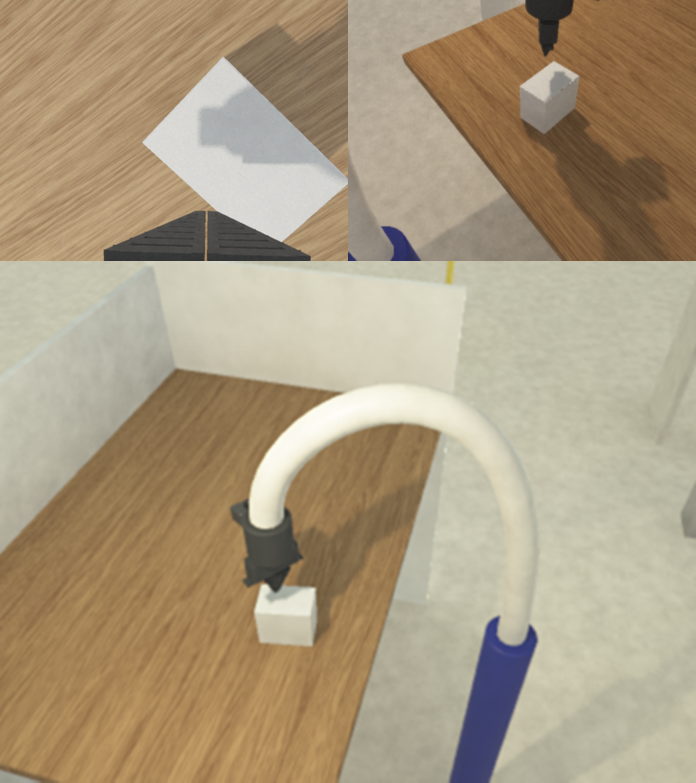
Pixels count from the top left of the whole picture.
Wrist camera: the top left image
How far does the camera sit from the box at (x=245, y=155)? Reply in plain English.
Close to 16.2 cm.
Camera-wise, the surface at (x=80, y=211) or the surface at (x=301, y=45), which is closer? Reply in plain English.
The surface at (x=301, y=45), it seems.
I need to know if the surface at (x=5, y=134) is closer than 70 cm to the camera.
yes
